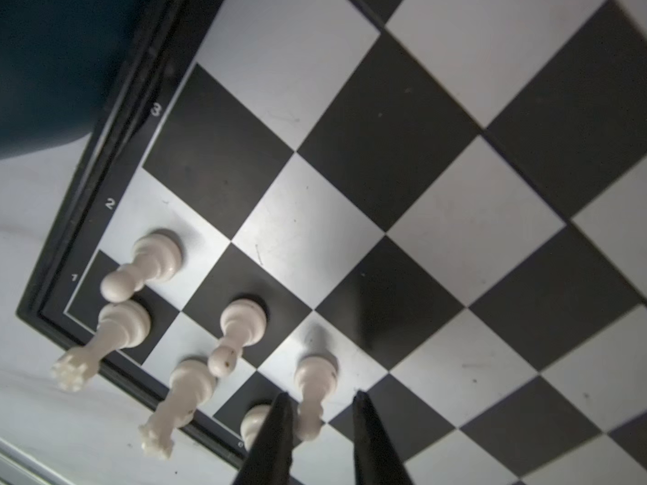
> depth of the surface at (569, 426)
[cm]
11.3cm
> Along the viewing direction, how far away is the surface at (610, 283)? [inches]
3.6in
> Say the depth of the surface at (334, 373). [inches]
4.4in
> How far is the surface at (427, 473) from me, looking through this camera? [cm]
13.0cm
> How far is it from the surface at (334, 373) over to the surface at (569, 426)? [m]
0.087m
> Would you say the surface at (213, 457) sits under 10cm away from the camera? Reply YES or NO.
NO
